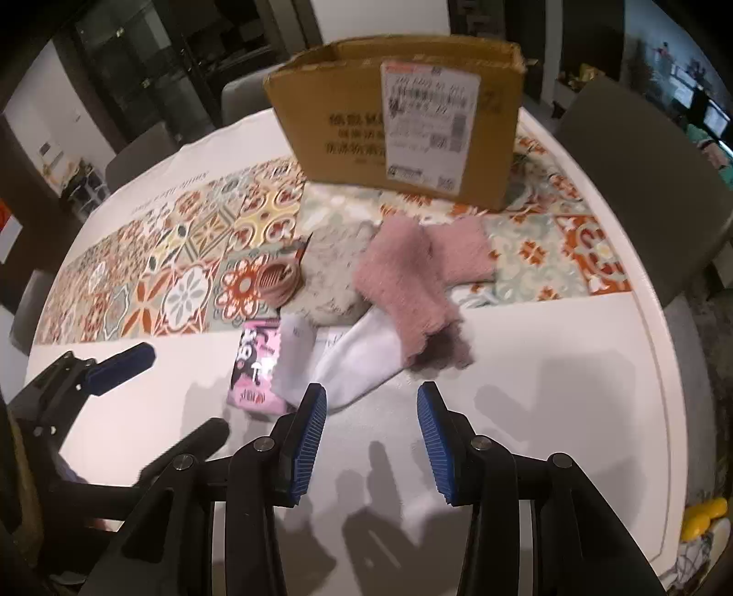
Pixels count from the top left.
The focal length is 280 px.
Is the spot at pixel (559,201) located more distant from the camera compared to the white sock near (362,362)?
Yes

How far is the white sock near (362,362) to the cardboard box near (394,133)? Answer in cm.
Approximately 19.1 centimetres

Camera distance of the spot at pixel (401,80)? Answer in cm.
Approximately 15.5 centimetres

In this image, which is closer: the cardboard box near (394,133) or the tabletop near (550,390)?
The tabletop

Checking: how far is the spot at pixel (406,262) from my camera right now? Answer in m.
Approximately 0.182 metres

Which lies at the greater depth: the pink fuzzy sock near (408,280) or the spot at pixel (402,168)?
The spot at pixel (402,168)

